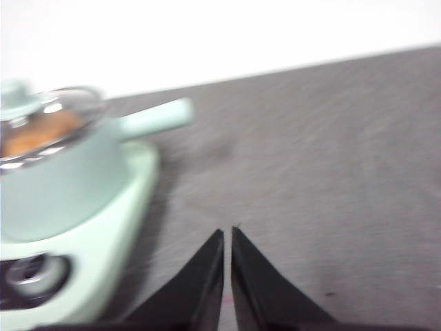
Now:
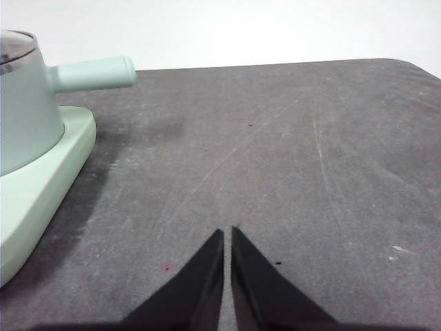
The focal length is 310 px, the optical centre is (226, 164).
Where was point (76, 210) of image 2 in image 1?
[146, 241]
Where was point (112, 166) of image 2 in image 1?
[171, 196]
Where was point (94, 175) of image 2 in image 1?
[156, 206]
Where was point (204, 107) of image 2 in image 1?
[250, 124]
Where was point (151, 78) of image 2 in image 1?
[197, 95]
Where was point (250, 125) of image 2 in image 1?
[295, 142]
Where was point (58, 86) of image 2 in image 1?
[122, 137]
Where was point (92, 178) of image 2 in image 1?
[154, 209]
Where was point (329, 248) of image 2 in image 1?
[377, 279]
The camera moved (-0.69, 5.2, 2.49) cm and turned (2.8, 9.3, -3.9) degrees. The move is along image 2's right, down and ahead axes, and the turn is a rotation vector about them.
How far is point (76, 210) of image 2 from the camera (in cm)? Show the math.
Same point in image 1: (146, 241)
Lens distortion: small
Without the rotation = (146, 241) rotated by (-2.8, -9.3, 3.9) degrees = (82, 255)
Parallax in y = 255 - 210 = 45 px
Pixels from centre = 255 - 164 = 91 px
Depth = (focal length × move down - pixels from centre × move ahead) / parallax = (310 × 5.2 - 91 × 2.49) / 45 = (1612 - 226.59) / 45 = 1385.41 / 45 = 30.8 cm
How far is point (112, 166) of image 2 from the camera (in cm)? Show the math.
Same point in image 1: (171, 196)
Lens distortion: small
Without the rotation = (171, 196) rotated by (-2.8, -9.3, 3.9) degrees = (114, 207)
Parallax in y = 207 - 166 = 41 px
Pixels from centre = 207 - 164 = 43 px
Depth = (focal length × move down - pixels from centre × move ahead) / parallax = (310 × 5.2 - 43 × 2.49) / 41 = (1612 - 107.07) / 41 = 1504.93 / 41 = 36.7 cm
